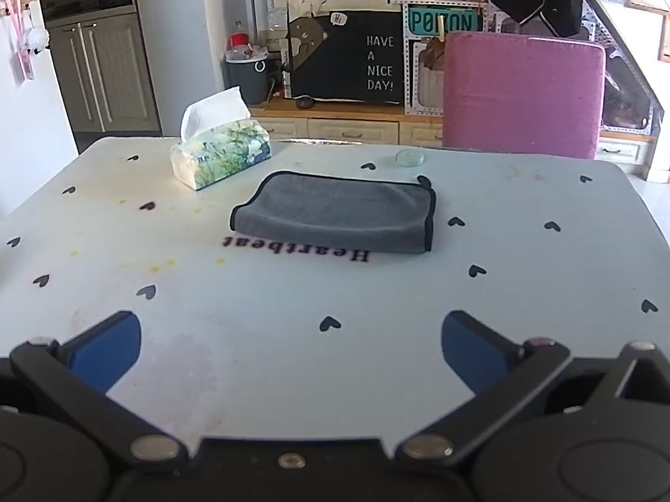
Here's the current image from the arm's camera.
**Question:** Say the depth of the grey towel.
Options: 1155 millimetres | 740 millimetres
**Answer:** 740 millimetres

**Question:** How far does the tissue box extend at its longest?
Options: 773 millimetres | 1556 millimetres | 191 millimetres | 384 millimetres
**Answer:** 191 millimetres

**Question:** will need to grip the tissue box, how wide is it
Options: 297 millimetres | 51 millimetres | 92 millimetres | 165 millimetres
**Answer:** 92 millimetres

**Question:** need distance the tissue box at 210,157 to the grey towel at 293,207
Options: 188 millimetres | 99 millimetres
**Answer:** 188 millimetres

